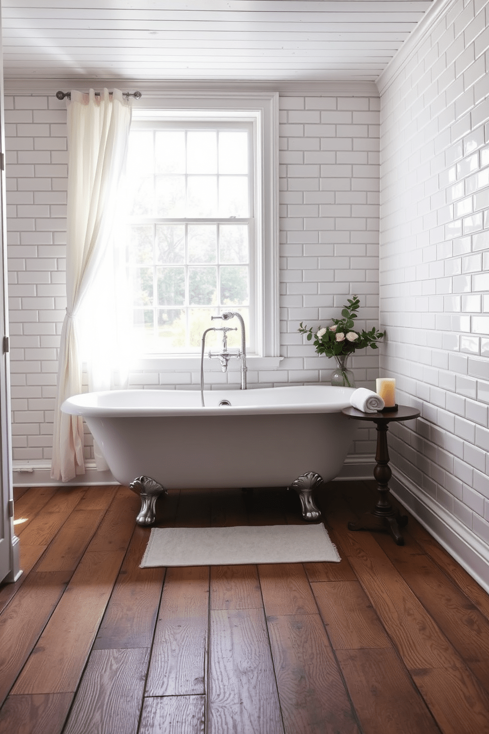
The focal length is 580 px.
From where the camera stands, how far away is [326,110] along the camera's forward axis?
4.14 metres

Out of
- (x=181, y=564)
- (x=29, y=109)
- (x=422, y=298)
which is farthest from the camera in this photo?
(x=29, y=109)

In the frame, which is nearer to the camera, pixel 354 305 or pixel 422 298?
pixel 422 298

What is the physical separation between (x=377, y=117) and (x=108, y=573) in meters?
3.49

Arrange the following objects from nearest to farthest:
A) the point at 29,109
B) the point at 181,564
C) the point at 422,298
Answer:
1. the point at 181,564
2. the point at 422,298
3. the point at 29,109

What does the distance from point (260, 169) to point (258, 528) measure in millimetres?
2479

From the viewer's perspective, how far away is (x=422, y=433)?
3.44 m

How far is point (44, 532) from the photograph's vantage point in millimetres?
3291

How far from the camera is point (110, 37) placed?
3.39m

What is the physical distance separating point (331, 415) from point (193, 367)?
1.30 meters

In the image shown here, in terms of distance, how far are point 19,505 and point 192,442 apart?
1.37 meters

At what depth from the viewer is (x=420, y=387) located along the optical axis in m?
3.44

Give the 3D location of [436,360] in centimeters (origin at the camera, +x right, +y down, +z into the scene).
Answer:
(104, -4, 318)

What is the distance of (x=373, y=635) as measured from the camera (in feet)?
7.14

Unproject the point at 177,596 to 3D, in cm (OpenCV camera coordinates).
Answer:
(-29, 99, 252)

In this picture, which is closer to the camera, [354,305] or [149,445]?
[149,445]

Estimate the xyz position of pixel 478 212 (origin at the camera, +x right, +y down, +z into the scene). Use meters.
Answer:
(1.06, -0.70, 2.63)

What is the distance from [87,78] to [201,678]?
3.80m

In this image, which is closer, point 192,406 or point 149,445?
point 149,445

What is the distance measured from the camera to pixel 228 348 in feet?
14.1

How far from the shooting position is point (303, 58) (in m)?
3.72

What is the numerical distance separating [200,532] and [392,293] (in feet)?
6.64

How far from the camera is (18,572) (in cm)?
272
